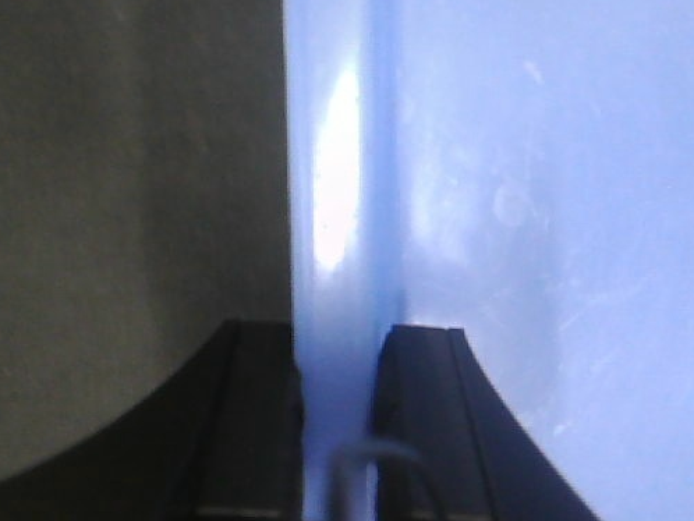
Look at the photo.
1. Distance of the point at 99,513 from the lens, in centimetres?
6.3
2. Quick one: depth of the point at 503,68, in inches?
6.3
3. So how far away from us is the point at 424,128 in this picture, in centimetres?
16.5
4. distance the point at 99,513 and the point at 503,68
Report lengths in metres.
0.133
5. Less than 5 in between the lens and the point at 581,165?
no
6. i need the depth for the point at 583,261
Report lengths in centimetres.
16.9
